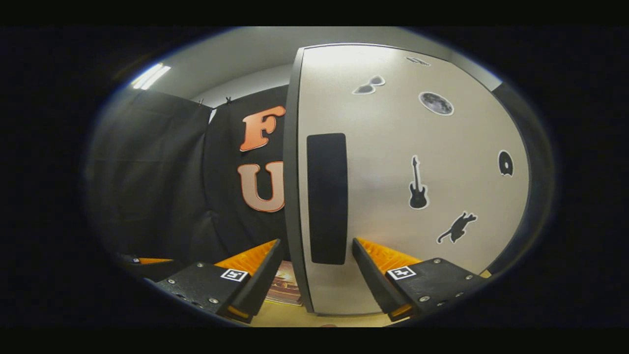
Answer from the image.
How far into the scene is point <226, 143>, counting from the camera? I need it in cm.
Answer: The distance from the camera to point <226, 143> is 80.8 cm.
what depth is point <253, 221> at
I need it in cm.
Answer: Point <253, 221> appears at a camera distance of 74.8 cm.
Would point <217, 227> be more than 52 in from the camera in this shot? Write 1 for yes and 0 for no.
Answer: 0
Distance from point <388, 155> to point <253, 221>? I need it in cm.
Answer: Taking depth into account, point <253, 221> and point <388, 155> are 77.8 cm apart.
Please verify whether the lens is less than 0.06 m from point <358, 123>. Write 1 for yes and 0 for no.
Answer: 0
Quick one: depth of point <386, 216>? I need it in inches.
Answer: In camera coordinates, point <386, 216> has a depth of 5.0 in.
